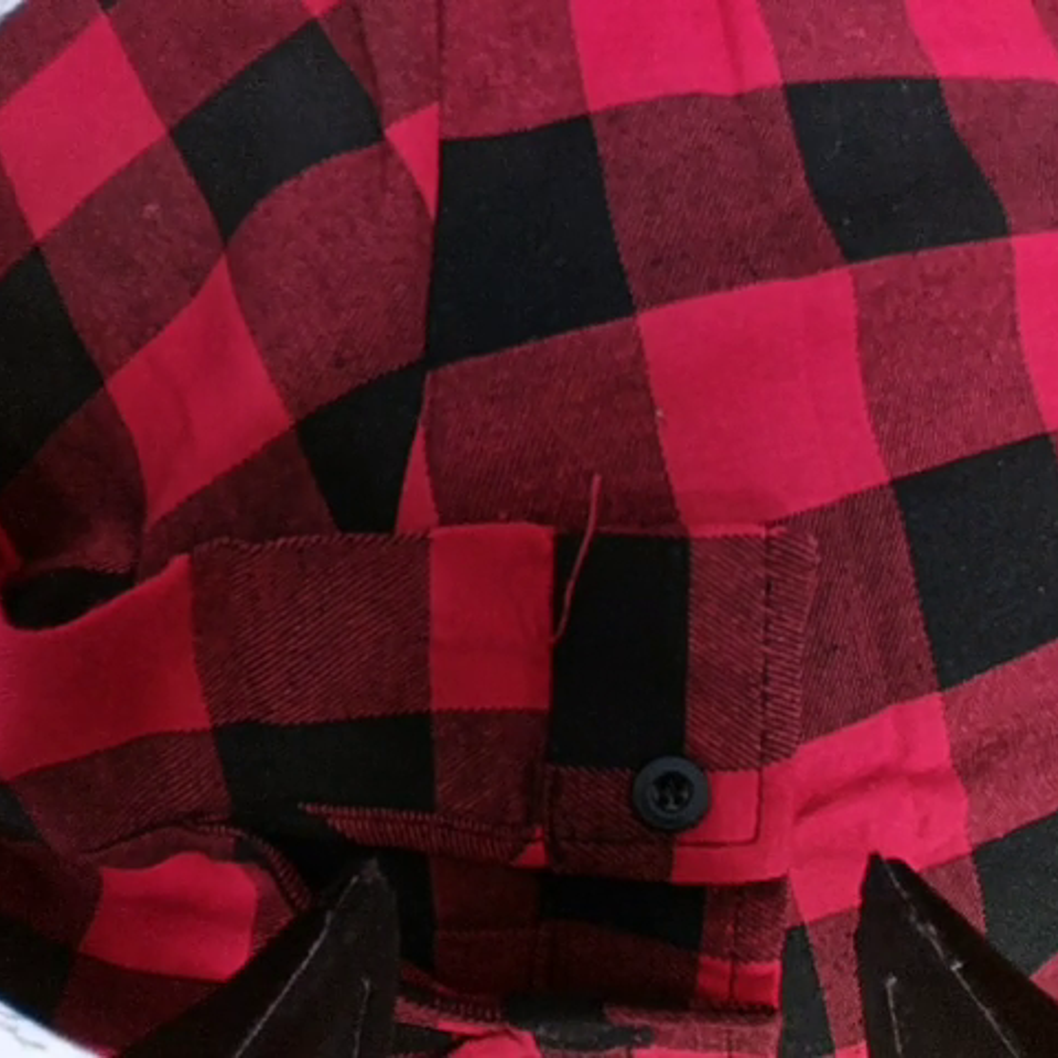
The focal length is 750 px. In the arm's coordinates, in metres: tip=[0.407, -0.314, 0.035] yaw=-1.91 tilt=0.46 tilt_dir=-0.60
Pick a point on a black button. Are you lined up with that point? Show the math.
Black button: pixel (668, 787)
Going straight down, the gripper lands at: (611, 834)
Gap right in the image ≈ 0.010 m
Gap up in the image ≈ 0.008 m
Image right, in the arm's axes = (cos(yaw), sin(yaw)) = (cos(-1.91), sin(-1.91)) = (-0.333, -0.943)
Image up, in the arm's axes = (-sin(yaw), cos(yaw)) = (0.943, -0.333)
Move = gap right · image right + gap up · image up = 0.010 · (-0.333, -0.943) + 0.008 · (0.943, -0.333) = (0.004, -0.012) m
New position = tip + move = (0.407, -0.314) + (0.004, -0.012) = (0.411, -0.326) m
Length of the move = √(0.004² + (-0.012)²) = 0.013 m
Lined up (within 0.02 m)? 0.013 < 0.02, so yes
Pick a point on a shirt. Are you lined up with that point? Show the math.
Shirt: pixel (620, 468)
Going straight down, the gripper lands at: (611, 834)
Gap right in the image ≈ 0.003 m
Gap up in the image ≈ 0.060 m
Image right, in the arm's axes = (cos(yaw), sin(yaw)) = (cos(-1.91), sin(-1.91)) = (-0.333, -0.943)
Image up, in the arm's axes = (-sin(yaw), cos(yaw)) = (0.943, -0.333)
Move = gap right · image right + gap up · image up = 0.003 · (-0.333, -0.943) + 0.060 · (0.943, -0.333) = (0.056, -0.023) m
New position = tip + move = (0.407, -0.314) + (0.056, -0.023) = (0.463, -0.337) m
Length of the move = √(0.056² + (-0.023)²) = 0.061 m
Lined up (within 0.02 m)? 0.061 ≥ 0.02, so no
